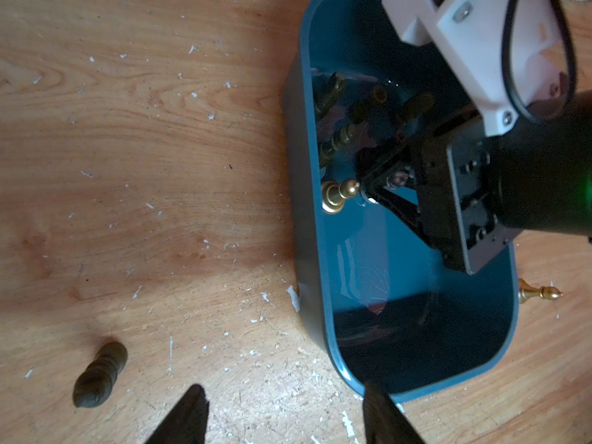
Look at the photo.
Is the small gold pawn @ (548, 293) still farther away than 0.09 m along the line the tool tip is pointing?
yes
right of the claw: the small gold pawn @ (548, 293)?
yes
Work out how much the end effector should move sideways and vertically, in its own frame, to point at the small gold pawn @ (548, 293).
right 0.264 m, then down 0.080 m
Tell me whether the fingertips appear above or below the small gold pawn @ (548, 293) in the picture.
below
